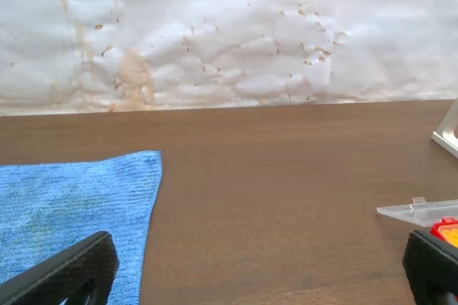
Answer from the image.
### Which direction and how far sideways to align the fingertips with the blue cloth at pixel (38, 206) (cm)?
26.6 cm left

### What's the along-axis gap between the gripper tips and the blue cloth (cm)?
19.0 cm

